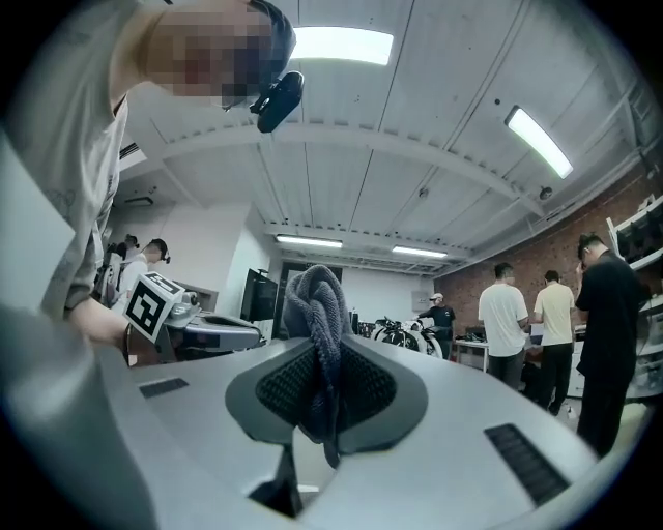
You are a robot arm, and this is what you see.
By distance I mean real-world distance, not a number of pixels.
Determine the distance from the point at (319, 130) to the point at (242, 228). ~1908 mm
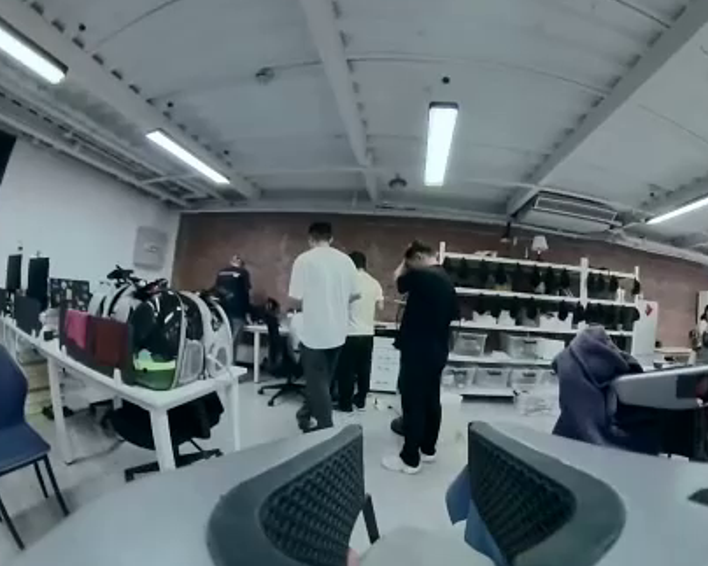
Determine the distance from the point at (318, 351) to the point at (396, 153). ~2357 mm
